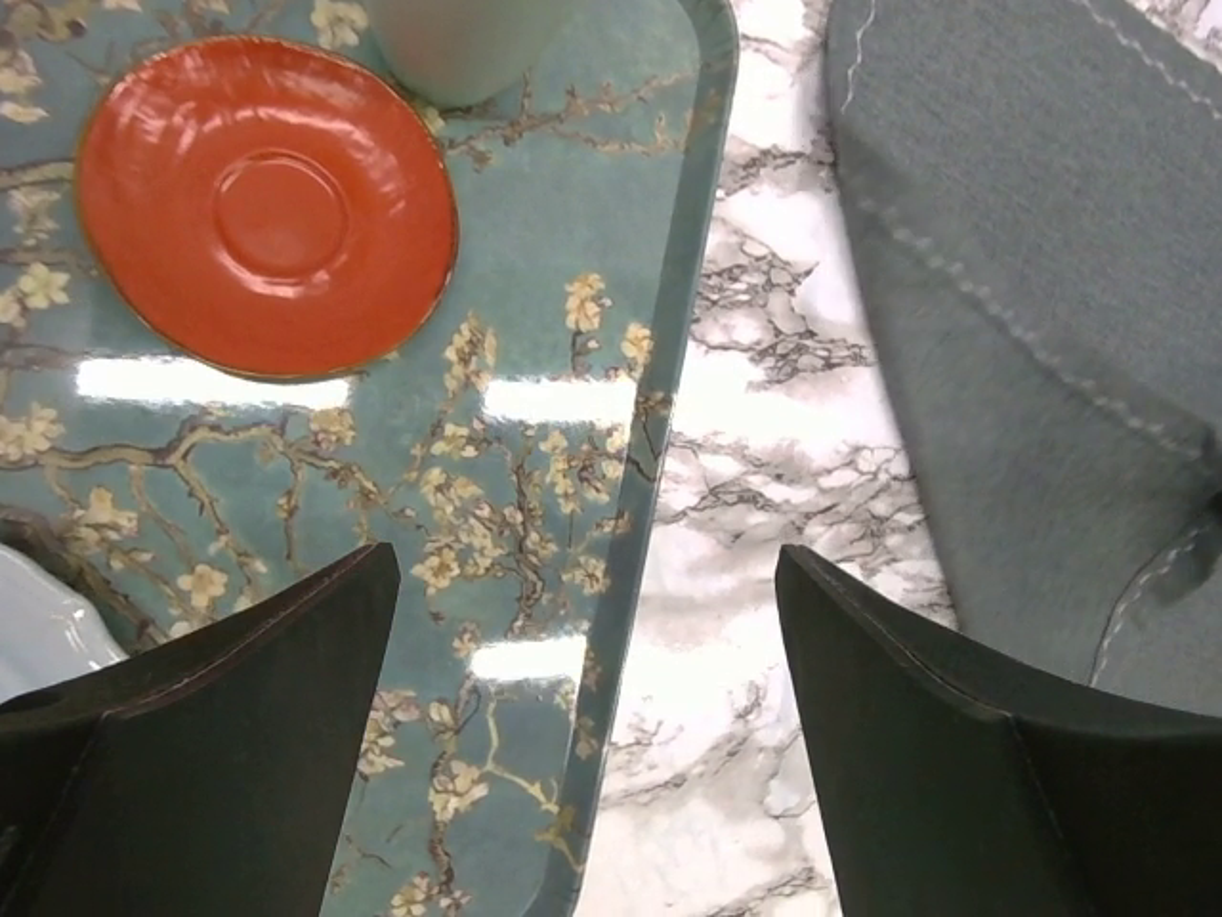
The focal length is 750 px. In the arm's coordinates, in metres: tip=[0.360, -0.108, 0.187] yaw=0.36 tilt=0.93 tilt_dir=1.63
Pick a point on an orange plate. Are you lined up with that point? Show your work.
Orange plate: at (264, 195)
Going straight down, the gripper lands at: (455, 514)
Gap right in the picture ≈ -0.068 m
Gap up in the picture ≈ 0.113 m
Picture right, in the arm's axes = (cos(yaw), sin(yaw)) = (cos(0.36), sin(0.36)) = (0.936, 0.352)
Picture up, in the arm's axes = (-sin(yaw), cos(yaw)) = (-0.352, 0.936)
Move = gap right × picture right + gap up × picture up = -0.068 × (0.936, 0.352) + 0.113 × (-0.352, 0.936) = (-0.103, 0.082) m
Target = tip + move = (0.360, -0.108) + (-0.103, 0.082) = (0.257, -0.026) m
Distance to move = √((-0.103)² + 0.082²) = 0.132 m
Lined up (within 0.02 m)? 0.132 ≥ 0.02, so no
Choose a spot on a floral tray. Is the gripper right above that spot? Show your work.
Floral tray: at (180, 488)
Going straight down, the gripper lands at: (455, 514)
Gap right in the picture ≈ -0.098 m
Gap up in the picture ≈ 0.011 m
Picture right, in the arm's axes = (cos(yaw), sin(yaw)) = (cos(0.36), sin(0.36)) = (0.936, 0.352)
Picture up, in the arm's axes = (-sin(yaw), cos(yaw)) = (-0.352, 0.936)
Move = gap right × picture right + gap up × picture up = -0.098 × (0.936, 0.352) + 0.011 × (-0.352, 0.936) = (-0.096, -0.024) m
Target = tip + move = (0.360, -0.108) + (-0.096, -0.024) = (0.264, -0.132) m
Distance to move = √((-0.096)² + (-0.024)²) = 0.099 m
Lined up (within 0.02 m)? 0.099 ≥ 0.02, so no
